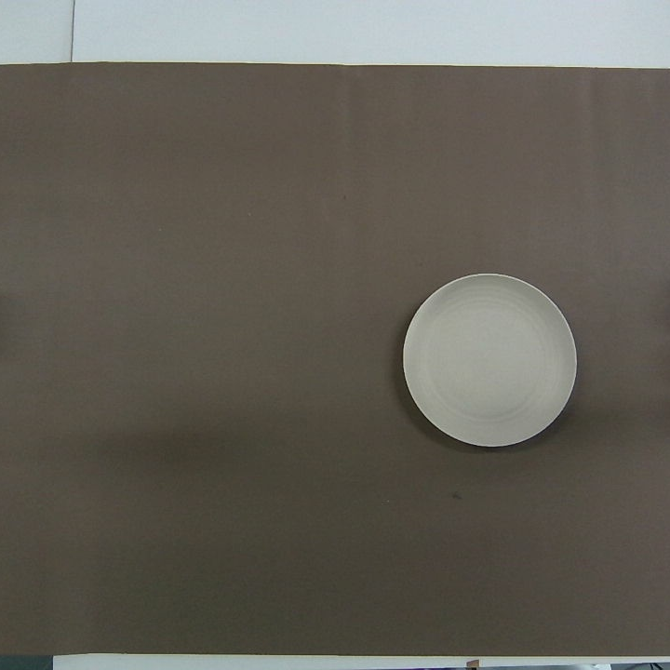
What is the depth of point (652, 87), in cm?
89.2
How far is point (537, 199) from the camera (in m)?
0.881
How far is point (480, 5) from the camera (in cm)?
91.5
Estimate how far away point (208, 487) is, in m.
0.838
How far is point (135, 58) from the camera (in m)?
0.896
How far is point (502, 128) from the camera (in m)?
0.887
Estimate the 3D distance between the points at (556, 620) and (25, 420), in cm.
73.8
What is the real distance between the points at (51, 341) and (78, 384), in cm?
6.9
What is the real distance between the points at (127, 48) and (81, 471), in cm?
59.0
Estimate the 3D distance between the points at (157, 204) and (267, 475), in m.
0.399
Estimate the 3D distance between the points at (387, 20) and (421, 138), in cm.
18.3
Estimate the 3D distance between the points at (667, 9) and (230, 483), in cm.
90.7
